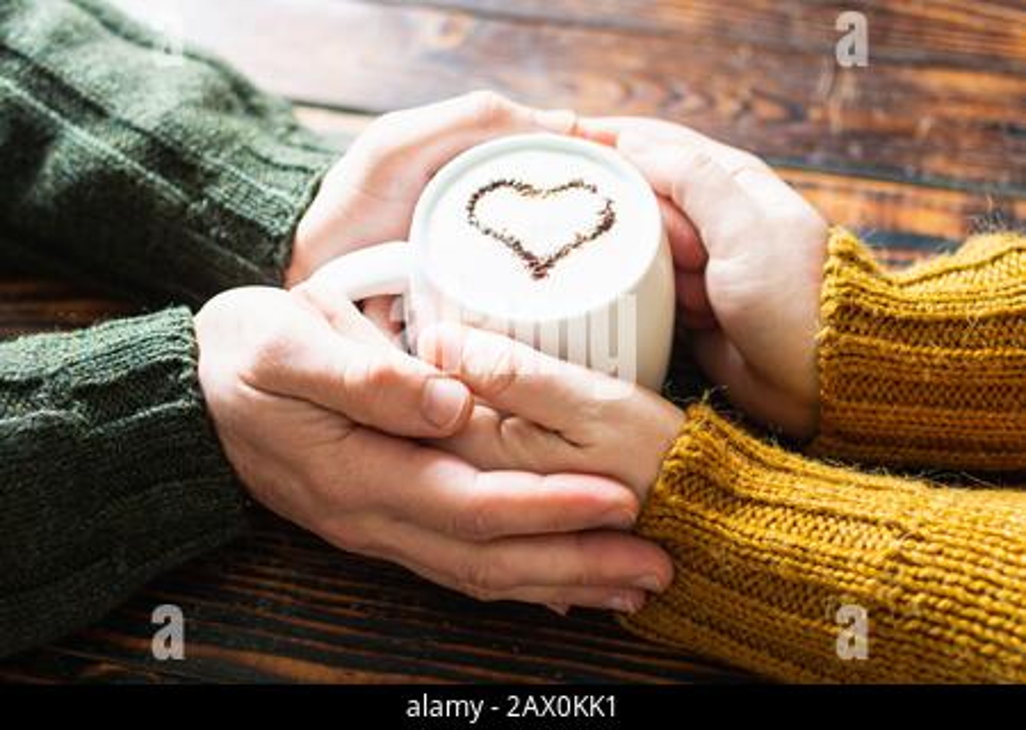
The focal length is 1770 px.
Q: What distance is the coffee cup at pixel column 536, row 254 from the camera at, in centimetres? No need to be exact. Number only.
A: 61
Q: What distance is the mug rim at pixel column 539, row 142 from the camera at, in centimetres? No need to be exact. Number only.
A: 64
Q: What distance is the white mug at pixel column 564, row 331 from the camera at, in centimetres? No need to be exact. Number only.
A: 60
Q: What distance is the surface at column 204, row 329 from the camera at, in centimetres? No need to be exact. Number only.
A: 67
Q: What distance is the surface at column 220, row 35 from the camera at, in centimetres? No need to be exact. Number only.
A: 85
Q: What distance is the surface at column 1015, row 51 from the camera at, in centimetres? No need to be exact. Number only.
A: 83
